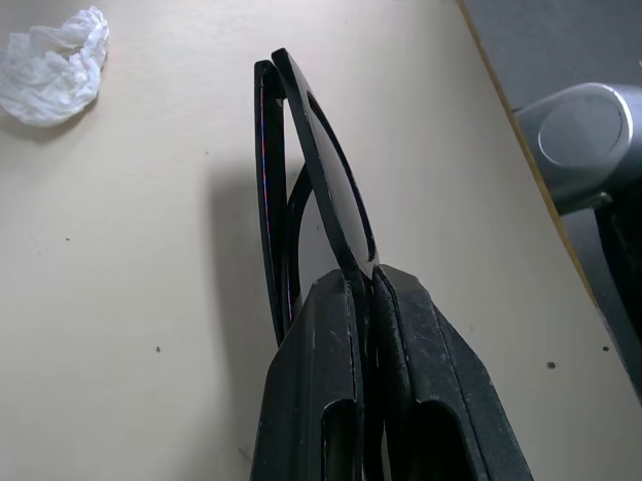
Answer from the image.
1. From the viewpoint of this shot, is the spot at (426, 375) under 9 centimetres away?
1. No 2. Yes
2.
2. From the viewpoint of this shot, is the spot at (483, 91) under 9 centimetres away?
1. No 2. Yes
1.
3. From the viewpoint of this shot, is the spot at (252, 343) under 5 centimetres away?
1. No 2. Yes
1.
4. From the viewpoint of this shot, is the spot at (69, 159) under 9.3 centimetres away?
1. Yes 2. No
2.
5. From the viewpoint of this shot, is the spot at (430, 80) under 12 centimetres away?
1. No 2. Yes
1.
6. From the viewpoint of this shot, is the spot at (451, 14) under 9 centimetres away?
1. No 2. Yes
1.
